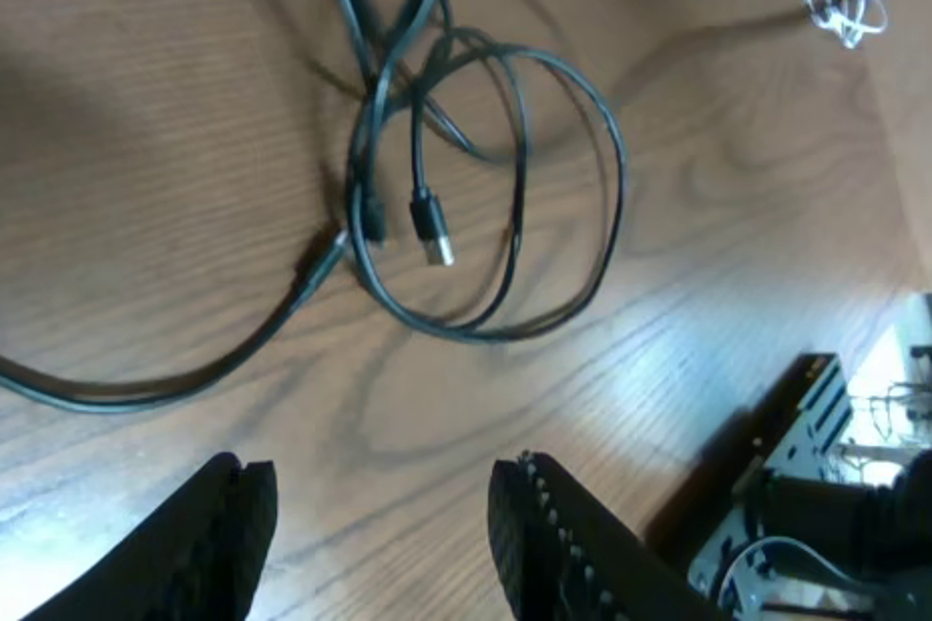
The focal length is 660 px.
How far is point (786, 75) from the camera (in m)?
0.608
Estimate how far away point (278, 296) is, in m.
0.265
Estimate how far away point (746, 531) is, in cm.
40.2
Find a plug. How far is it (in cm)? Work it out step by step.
Location: (426, 208)
Opposite edges: (420, 190), (442, 265)
Apparent size = √((442 - 420)² + (265 - 190)²) = 78 px
Real size ≈ 3.7 cm
Distance = focal length × real size / apparent size = 660 × 3.7 / 78 = 31.3 cm
